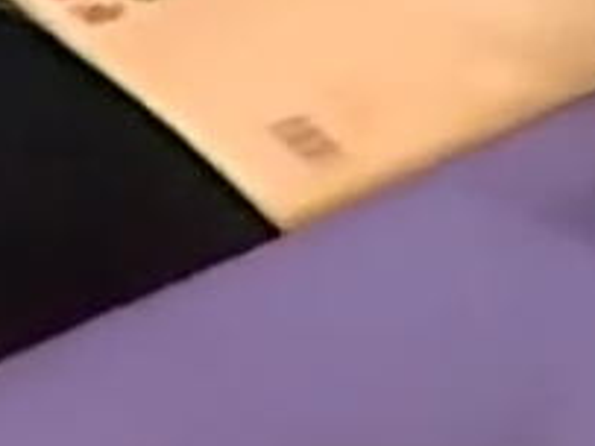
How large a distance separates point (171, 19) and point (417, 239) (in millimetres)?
125

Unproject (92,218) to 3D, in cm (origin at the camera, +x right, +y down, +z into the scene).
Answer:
(-6.2, -0.1, 62.8)

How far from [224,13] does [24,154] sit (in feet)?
0.317

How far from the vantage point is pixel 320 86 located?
0.539 metres

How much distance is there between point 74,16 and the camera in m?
0.555

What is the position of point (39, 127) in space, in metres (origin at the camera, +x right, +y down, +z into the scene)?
(-0.079, -0.029, 0.632)

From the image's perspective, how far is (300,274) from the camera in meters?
0.466

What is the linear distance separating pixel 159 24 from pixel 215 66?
25mm

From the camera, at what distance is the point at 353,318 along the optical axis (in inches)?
18.53

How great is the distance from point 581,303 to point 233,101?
0.365 feet

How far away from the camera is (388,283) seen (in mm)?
471

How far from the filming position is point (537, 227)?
47.6 centimetres

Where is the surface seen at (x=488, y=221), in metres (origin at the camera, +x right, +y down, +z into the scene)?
(0.043, 0.000, 0.475)

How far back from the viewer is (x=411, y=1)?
1.858ft

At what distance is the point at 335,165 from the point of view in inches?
20.16

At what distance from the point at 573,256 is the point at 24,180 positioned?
212mm

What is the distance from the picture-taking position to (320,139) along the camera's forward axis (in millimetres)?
516
